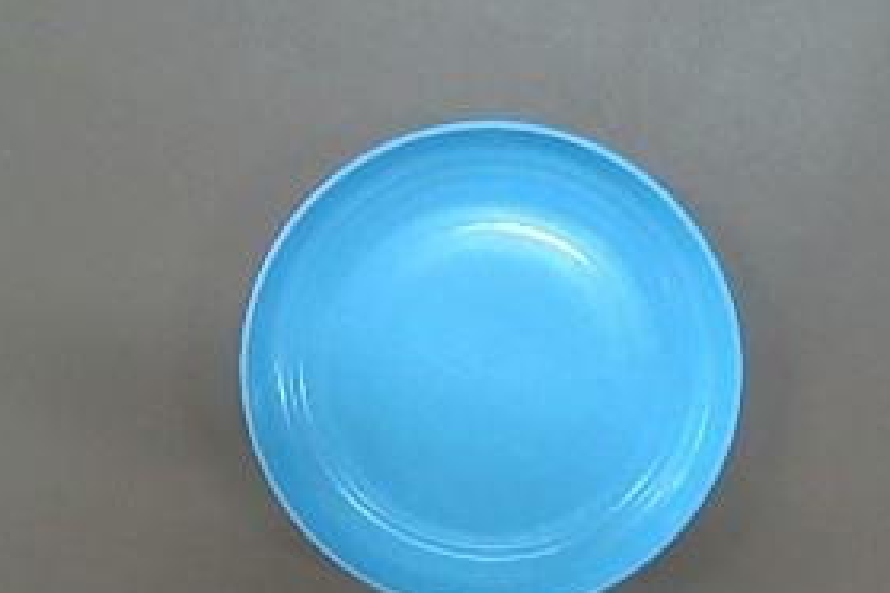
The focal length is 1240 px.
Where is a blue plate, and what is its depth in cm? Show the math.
Location: (489, 368)
Opposite edges: (244, 368), (741, 368)
Size in the image = 741 − 244 = 497 px
Actual size ≈ 19.6 cm
Depth = focal length × actual size ÷ size in the image = 1240 × 19.6 ÷ 497 = 48.9 cm
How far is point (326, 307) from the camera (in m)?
0.496
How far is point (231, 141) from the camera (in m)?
0.497
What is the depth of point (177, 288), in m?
0.510
